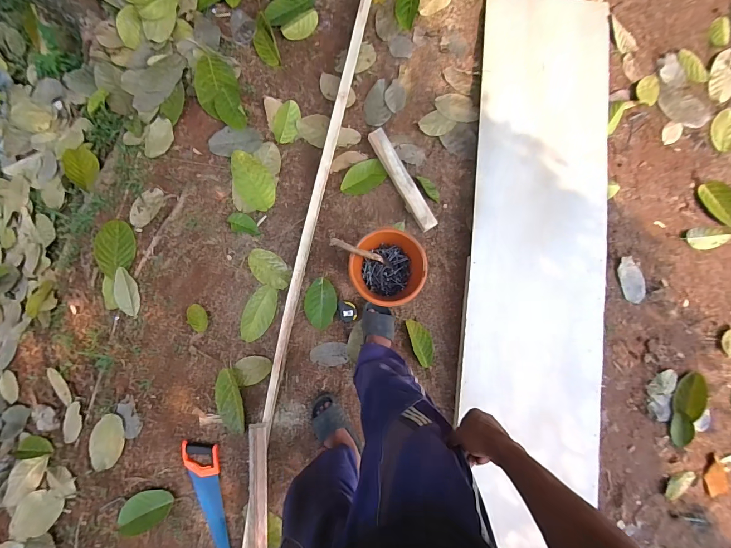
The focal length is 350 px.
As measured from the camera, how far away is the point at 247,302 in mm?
1295

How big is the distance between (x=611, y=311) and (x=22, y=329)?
2.362 meters

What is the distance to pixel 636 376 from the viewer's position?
131.7cm

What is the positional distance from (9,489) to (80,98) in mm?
1558

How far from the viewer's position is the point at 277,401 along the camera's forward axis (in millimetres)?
1269

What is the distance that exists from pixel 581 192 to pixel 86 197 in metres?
1.891

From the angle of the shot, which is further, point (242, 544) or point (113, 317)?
point (113, 317)

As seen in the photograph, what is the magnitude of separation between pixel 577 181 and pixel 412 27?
867mm

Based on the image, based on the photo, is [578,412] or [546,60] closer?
[578,412]

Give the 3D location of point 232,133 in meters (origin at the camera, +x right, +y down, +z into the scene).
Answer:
(-0.508, -0.538, 1.350)

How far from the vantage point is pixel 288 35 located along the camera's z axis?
54.44 inches

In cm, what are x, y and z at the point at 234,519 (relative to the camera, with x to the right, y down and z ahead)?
(-45.6, 85.6, 123.3)

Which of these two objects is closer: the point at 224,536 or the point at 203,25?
the point at 224,536

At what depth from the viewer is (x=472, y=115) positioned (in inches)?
51.99

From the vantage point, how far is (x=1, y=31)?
70.82 inches

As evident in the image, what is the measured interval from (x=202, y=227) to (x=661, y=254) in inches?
68.70

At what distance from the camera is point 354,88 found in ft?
4.491

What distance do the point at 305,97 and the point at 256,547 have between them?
5.229 feet

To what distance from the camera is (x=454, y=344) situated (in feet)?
4.242

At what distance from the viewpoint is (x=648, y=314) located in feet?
4.380

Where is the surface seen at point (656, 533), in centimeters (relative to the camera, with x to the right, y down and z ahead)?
(106.5, 94.9, 129.3)
